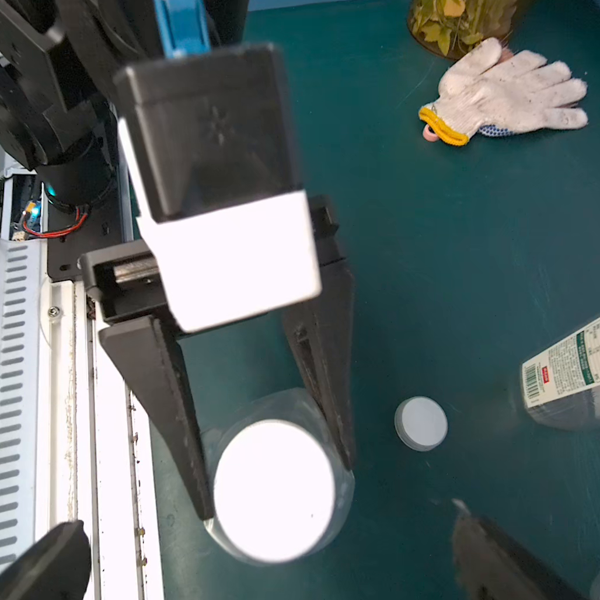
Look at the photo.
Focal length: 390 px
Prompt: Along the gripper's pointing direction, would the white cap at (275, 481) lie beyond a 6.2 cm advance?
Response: no

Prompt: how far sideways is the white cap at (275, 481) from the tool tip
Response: right: 0.2 cm

